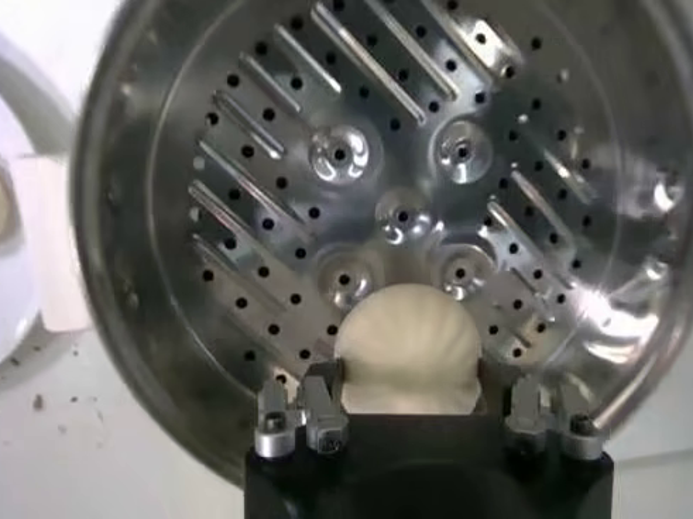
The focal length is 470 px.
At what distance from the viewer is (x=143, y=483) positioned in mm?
461

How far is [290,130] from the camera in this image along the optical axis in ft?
0.85

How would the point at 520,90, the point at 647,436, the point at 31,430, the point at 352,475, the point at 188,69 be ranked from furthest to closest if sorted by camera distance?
the point at 647,436 > the point at 31,430 > the point at 520,90 > the point at 188,69 > the point at 352,475

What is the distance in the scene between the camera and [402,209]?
0.27 meters

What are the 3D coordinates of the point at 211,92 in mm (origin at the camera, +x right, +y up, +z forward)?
(-69, 86, 249)

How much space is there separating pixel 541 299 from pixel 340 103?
0.550 feet

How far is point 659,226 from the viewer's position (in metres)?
0.24

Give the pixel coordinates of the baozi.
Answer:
[407,353]

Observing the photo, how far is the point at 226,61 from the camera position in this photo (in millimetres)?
246

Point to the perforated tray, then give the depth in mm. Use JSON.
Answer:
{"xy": [400, 198], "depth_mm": 272}

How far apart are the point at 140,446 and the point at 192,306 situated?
0.864ft

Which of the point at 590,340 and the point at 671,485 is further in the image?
the point at 671,485

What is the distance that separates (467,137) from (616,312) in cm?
13.4

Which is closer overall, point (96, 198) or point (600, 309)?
point (96, 198)

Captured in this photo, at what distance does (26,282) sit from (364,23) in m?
0.34

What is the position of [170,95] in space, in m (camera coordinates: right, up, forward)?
(-0.084, 0.079, 0.233)

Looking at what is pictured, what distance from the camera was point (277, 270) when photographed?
275 mm

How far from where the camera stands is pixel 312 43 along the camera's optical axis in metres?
0.25

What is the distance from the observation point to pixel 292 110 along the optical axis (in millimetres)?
258
